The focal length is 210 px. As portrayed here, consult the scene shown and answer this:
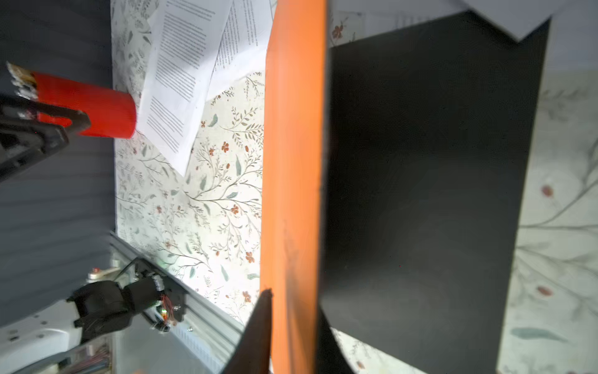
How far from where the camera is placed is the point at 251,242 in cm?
31.9

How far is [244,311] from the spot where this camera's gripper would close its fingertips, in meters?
0.293

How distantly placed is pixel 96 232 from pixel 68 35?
495 millimetres

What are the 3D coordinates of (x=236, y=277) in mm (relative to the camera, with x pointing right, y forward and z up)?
(-85, 344, -145)

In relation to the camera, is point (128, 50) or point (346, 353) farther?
point (128, 50)

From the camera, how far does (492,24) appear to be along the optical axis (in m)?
0.163

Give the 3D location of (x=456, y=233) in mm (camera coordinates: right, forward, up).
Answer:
(148, 185, -42)

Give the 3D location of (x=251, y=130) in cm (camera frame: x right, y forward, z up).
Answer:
(-5.4, 30.4, 7.0)

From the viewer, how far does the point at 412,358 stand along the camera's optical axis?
211 millimetres

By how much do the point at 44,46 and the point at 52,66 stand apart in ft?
0.131

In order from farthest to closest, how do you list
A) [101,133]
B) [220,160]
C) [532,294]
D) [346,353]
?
[101,133] → [220,160] → [532,294] → [346,353]

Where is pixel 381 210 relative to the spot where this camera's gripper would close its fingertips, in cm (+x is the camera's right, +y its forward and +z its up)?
(9.7, 12.2, 2.4)

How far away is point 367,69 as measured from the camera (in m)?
0.214

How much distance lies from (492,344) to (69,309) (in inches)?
22.30

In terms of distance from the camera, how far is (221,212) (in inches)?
13.88

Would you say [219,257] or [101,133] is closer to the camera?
[219,257]

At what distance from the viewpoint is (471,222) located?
0.179 metres

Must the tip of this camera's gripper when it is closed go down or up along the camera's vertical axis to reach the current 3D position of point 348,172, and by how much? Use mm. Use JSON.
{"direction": "up", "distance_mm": 61}

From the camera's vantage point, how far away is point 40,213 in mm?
526

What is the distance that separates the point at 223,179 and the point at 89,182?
1.713 ft

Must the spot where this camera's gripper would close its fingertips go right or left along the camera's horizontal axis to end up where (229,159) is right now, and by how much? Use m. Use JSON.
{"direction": "left", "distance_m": 0.093}

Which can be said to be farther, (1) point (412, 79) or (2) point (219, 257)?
(2) point (219, 257)

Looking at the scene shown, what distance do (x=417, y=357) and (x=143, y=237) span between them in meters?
0.584

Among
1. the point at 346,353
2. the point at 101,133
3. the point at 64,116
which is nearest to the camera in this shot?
the point at 346,353

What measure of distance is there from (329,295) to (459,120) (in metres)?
0.217

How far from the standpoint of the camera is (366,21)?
21.4 cm

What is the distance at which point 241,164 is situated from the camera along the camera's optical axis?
0.319 metres
